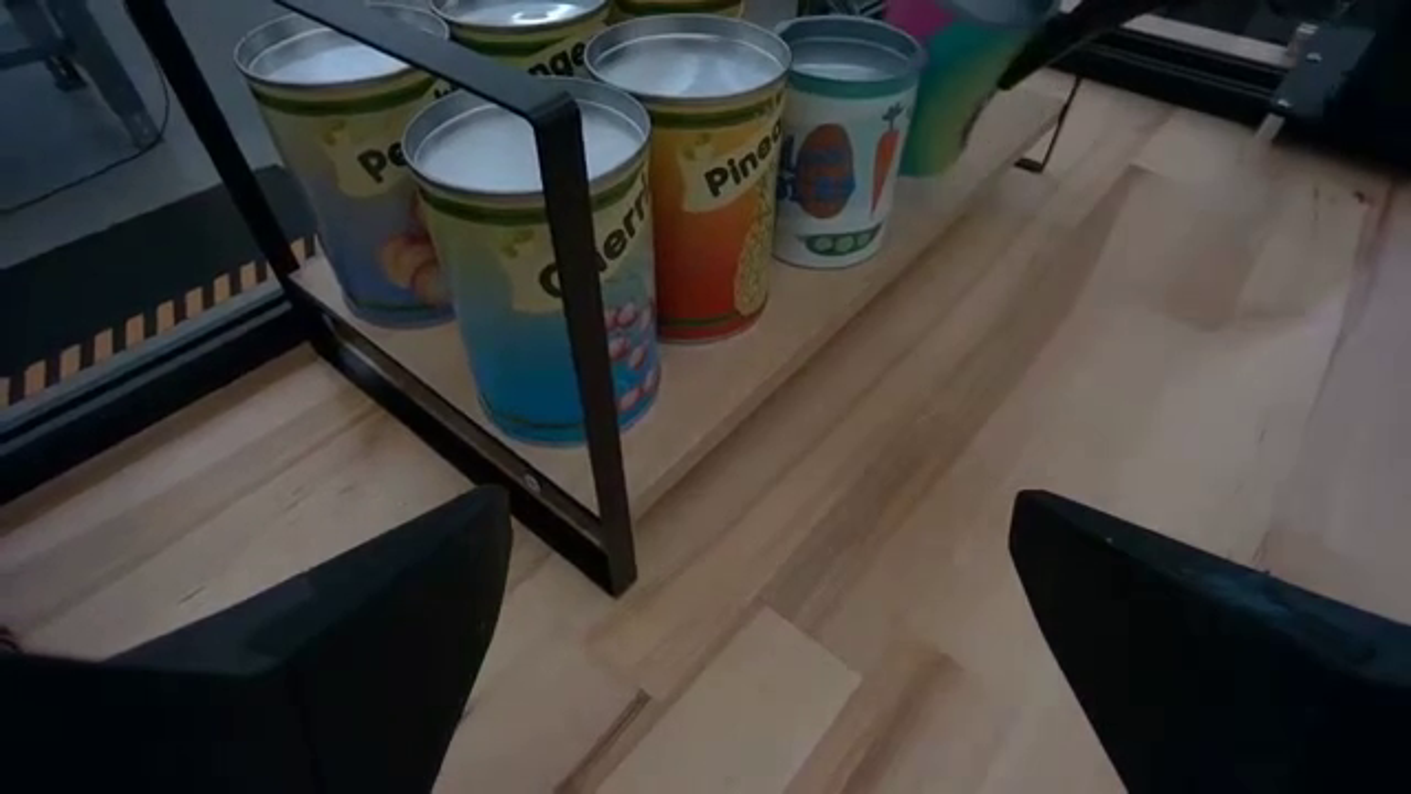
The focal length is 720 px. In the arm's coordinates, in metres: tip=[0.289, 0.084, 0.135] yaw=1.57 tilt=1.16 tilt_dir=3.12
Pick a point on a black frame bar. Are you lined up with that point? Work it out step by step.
Black frame bar: pixel (585, 537)
Where the gripper would land if it went straight down: below the picture
Offset right in the picture ~ -0.047 m
Offset up in the picture ~ 0.079 m
Picture right, in the arm's axes = (cos(yaw), sin(yaw)) = (cos(1.57), sin(1.57)) = (0.001, 1.000)
Picture up, in the arm's axes = (-sin(yaw), cos(yaw)) = (-1.000, 0.001)
Move = offset right * picture right + offset up * picture up = -0.047 * (0.001, 1.000) + 0.079 * (-1.000, 0.001) = (-0.079, -0.047) m
New position = tip + move = (0.289, 0.084) + (-0.079, -0.047) = (0.210, 0.037) m
Length of the move = sqrt((-0.079)**2 + (-0.047)**2) = 0.092 m
Lined up (within 0.02 m)? 0.092 >= 0.02, so no
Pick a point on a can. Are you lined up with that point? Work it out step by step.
Can: pixel (697, 65)
Where the gripper would land if it went straight down: below the picture
Offset right in the picture ~ -0.015 m
Offset up in the picture ~ 0.179 m
Picture right, in the arm's axes = (cos(yaw), sin(yaw)) = (cos(1.57), sin(1.57)) = (0.001, 1.000)
Picture up, in the arm's axes = (-sin(yaw), cos(yaw)) = (-1.000, 0.001)
Move = offset right * picture right + offset up * picture up = -0.015 * (0.001, 1.000) + 0.179 * (-1.000, 0.001) = (-0.179, -0.015) m
New position = tip + move = (0.289, 0.084) + (-0.179, -0.015) = (0.110, 0.069) m
Length of the move = sqrt((-0.179)**2 + (-0.015)**2) = 0.180 m
Lined up (within 0.02 m)? 0.180 >= 0.02, so no
